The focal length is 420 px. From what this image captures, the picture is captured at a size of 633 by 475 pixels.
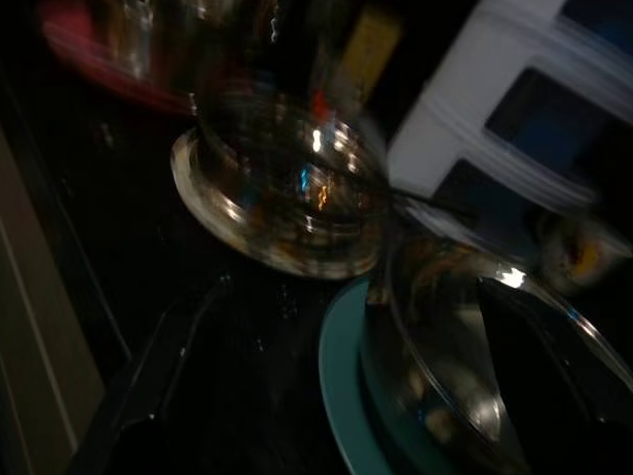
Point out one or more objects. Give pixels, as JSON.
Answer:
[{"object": "bowl", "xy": [453, 350]}]

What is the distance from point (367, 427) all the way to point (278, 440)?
0.146 ft

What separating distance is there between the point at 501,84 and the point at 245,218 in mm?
285

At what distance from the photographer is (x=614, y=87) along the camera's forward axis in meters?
0.369

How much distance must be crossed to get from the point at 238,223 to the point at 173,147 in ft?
0.358

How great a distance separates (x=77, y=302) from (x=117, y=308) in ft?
0.121

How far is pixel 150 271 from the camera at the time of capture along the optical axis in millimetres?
245

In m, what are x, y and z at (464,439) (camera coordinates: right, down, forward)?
(0.057, 0.078, 0.164)

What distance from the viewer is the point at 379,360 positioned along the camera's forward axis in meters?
0.204

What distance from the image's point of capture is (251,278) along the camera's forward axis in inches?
10.86

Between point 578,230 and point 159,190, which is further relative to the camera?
point 578,230

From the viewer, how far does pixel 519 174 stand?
41.9cm

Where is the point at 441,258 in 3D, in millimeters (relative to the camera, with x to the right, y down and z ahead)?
(78, 13, 264)

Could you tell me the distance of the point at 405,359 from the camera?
0.608ft

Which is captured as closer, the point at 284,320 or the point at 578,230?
the point at 284,320

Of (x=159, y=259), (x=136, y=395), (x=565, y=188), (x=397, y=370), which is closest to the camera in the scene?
(x=136, y=395)

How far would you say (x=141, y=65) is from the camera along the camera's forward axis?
0.398 metres

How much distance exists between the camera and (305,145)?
393mm
